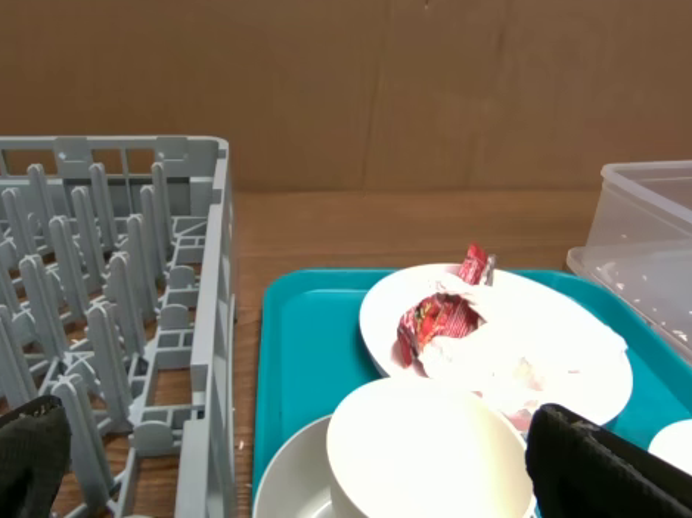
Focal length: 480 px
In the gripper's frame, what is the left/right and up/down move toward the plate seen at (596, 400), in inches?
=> Right 7.5 inches, then down 5.8 inches.
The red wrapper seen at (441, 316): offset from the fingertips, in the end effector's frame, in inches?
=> Right 4.1 inches, then down 5.0 inches, then forward 9.1 inches.
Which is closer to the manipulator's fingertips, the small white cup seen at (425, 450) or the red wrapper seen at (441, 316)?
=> The small white cup.
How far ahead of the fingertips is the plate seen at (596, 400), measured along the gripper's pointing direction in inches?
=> About 6.4 inches.
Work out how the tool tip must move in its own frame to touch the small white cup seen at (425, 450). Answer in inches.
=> Right 2.0 inches, then down 3.3 inches, then forward 2.7 inches.
